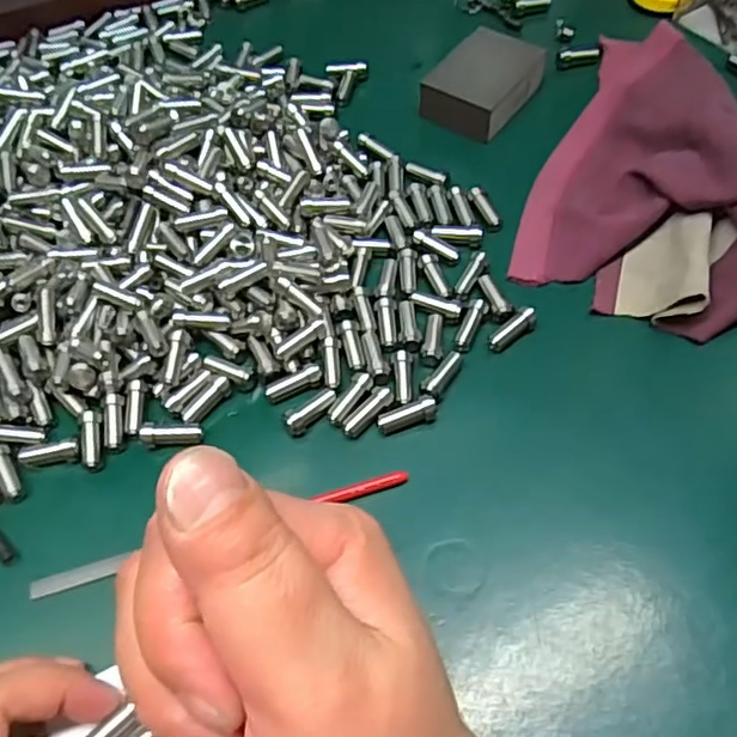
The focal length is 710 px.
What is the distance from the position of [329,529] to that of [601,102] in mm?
374

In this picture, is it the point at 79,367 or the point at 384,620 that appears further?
the point at 79,367

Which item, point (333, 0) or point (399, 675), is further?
point (333, 0)

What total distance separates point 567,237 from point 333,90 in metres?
0.185

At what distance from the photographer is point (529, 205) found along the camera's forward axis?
39.7 centimetres

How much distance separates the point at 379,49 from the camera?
1.651 ft

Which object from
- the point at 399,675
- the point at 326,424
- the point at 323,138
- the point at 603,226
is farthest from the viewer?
the point at 323,138

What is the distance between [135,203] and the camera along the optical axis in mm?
373

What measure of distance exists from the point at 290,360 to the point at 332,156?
0.140 m

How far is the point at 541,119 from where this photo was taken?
0.439m

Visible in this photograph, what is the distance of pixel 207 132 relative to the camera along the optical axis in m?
0.392

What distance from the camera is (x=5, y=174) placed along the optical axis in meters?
0.394

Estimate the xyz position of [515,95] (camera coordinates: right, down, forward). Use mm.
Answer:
(89, -166, 429)

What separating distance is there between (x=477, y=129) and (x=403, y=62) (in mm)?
104

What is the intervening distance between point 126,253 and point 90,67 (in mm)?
183

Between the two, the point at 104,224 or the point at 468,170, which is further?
the point at 468,170

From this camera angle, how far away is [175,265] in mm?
363

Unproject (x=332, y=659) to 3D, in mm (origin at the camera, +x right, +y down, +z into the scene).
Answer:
(-7, 54, 131)

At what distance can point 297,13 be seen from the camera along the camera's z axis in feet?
1.735

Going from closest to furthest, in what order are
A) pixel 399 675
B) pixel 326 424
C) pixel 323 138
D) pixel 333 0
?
1. pixel 399 675
2. pixel 326 424
3. pixel 323 138
4. pixel 333 0

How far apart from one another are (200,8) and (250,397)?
337mm

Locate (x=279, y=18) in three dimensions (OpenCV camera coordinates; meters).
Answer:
(-0.066, -0.260, 0.525)

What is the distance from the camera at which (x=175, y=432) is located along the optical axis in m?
0.318
